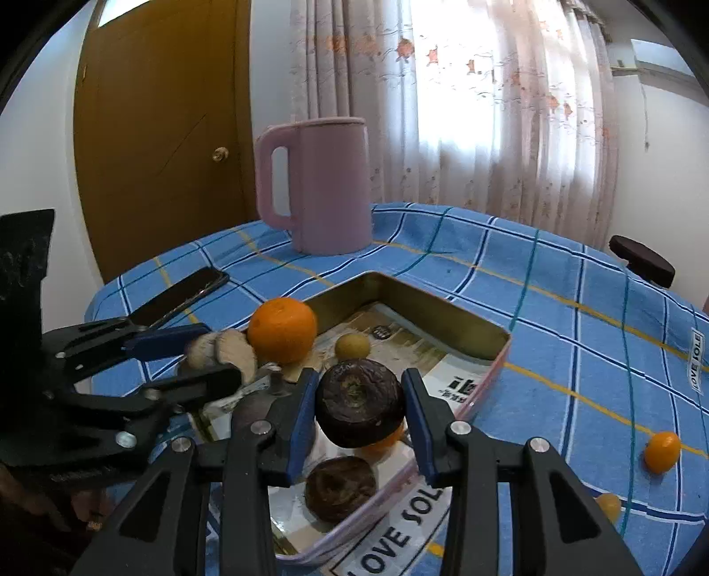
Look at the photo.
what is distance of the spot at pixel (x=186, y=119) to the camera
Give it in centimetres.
Roughly 68.8 cm.

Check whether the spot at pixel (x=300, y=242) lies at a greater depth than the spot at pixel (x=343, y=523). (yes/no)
Yes.

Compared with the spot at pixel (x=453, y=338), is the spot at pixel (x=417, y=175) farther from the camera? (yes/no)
Yes.

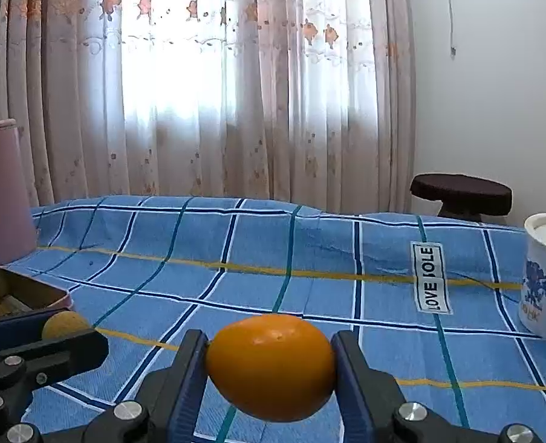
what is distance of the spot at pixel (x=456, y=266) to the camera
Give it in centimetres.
Roughly 36.4 cm.

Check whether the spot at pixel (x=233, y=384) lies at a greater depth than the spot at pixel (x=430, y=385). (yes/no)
No.

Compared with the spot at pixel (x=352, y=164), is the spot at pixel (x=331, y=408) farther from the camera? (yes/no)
No.

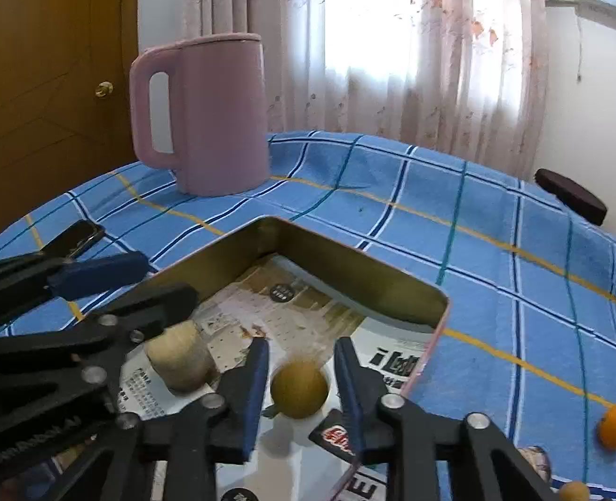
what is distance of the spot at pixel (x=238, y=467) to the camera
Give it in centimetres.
Roughly 10.8 cm.

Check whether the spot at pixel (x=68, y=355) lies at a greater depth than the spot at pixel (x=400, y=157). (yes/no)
No.

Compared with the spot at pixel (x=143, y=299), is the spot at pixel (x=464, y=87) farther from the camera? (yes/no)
Yes.

